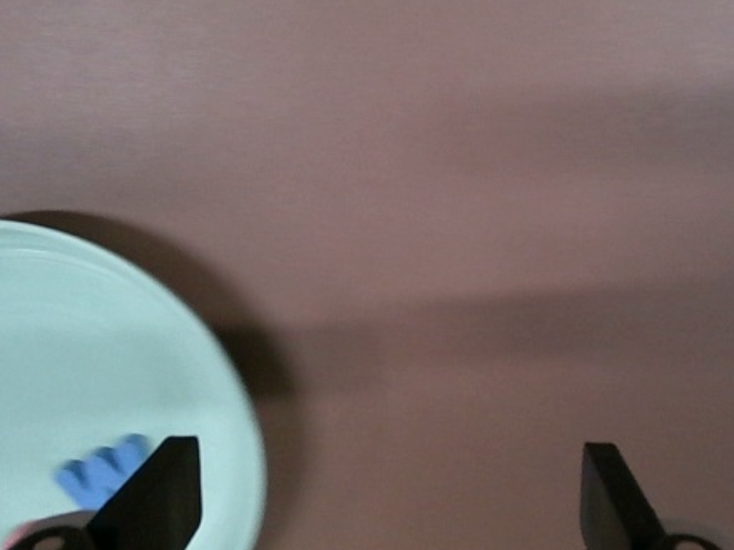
How much space is there between your fingertips and the mint green plate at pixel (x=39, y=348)? Round it. Write numbers in words.
=> Nineteen centimetres.
